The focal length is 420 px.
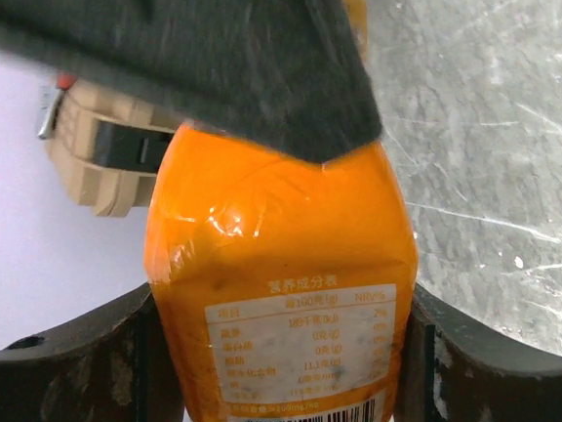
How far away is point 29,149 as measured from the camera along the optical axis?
0.65 meters

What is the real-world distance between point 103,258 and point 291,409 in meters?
0.65

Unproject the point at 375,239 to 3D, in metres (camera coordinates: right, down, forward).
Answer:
(0.021, 0.006, 0.090)

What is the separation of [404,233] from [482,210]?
10.59 inches

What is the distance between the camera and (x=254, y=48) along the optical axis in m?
0.06

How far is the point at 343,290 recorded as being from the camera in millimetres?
92

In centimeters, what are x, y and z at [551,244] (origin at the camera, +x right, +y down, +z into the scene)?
(19.3, 2.4, 28.5)

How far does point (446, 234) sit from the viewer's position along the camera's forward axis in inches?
13.82

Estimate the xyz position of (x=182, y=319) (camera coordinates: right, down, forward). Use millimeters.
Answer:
(-21, 23, 92)

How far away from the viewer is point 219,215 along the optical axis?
8.7 cm

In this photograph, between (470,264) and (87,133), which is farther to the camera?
(87,133)

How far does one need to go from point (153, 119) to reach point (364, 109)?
462mm

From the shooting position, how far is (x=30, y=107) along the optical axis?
2.167 feet

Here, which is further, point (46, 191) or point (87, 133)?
point (46, 191)

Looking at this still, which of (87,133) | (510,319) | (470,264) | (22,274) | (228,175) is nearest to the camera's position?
(228,175)

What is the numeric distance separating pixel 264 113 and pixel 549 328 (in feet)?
1.02

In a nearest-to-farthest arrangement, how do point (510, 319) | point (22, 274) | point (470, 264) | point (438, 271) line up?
point (510, 319) → point (470, 264) → point (438, 271) → point (22, 274)

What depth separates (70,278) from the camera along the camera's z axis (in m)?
0.65

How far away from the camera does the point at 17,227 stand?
0.62 meters

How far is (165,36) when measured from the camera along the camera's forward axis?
0.178ft

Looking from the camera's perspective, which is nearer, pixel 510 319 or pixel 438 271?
pixel 510 319

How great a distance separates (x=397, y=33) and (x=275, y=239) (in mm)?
382

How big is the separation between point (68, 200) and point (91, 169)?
21.6 cm
